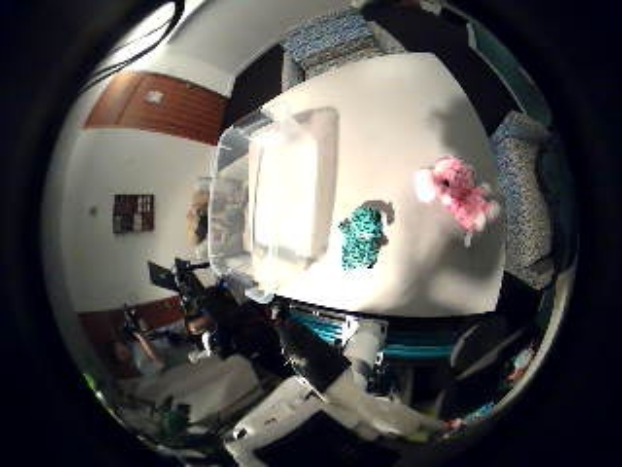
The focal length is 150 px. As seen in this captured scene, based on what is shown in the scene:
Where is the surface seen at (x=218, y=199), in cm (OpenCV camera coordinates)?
(-29.3, -9.8, 42.5)

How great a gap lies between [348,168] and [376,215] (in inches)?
6.35

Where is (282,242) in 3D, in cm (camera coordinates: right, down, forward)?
(-5.5, 2.8, 31.1)

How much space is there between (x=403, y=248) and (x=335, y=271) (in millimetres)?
189

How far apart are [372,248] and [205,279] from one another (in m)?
2.998

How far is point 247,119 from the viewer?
0.314 metres

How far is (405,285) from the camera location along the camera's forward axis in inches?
11.73

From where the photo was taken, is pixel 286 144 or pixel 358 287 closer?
pixel 286 144

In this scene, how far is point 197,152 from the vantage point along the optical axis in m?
2.028

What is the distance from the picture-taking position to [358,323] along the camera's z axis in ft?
1.273

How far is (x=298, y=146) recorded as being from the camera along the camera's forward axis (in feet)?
1.030

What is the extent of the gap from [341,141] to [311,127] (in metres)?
0.124

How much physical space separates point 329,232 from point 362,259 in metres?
0.132

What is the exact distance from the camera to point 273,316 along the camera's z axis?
116.9cm

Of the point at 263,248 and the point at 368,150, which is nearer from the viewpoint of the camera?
the point at 368,150

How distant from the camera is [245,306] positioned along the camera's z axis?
2.924 ft

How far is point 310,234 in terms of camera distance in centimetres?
42.7

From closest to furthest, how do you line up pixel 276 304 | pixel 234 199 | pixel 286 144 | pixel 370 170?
pixel 286 144
pixel 370 170
pixel 234 199
pixel 276 304

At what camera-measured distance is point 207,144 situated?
2.154 m

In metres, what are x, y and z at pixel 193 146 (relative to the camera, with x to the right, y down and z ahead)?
(-2.067, -1.486, 1.943)

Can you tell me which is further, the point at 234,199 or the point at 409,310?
the point at 234,199

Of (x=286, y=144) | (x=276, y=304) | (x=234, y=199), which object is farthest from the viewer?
(x=276, y=304)

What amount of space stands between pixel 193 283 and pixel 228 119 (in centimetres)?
299.4
